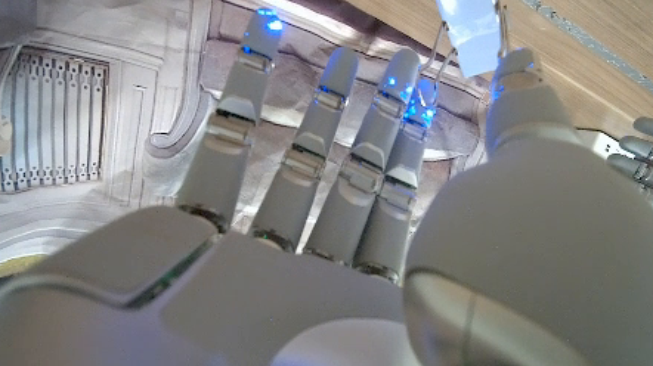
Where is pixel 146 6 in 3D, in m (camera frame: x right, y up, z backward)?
(-0.239, 0.219, -0.458)

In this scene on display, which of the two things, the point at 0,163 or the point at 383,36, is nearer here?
the point at 0,163

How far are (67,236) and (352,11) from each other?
57.7 cm

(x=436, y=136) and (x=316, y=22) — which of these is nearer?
(x=316, y=22)

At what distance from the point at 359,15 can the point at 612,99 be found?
0.437 metres

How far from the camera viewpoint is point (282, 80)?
1.908ft

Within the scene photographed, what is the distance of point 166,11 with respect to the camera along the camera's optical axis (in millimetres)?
465

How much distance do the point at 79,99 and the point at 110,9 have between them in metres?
0.117

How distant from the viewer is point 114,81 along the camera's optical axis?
470 millimetres

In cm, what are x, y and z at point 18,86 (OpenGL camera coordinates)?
(-38.1, 11.2, -43.9)

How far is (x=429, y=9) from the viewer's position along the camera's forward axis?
465 millimetres

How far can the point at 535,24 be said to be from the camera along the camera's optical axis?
0.390 metres

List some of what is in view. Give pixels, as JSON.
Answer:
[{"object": "paper clamp", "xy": [469, 15]}]

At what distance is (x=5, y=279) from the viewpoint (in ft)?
1.768

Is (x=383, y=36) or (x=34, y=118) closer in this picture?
(x=34, y=118)

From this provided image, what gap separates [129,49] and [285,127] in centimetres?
24.1

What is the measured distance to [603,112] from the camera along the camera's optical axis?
0.540 m

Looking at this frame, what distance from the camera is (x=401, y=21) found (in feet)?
1.769
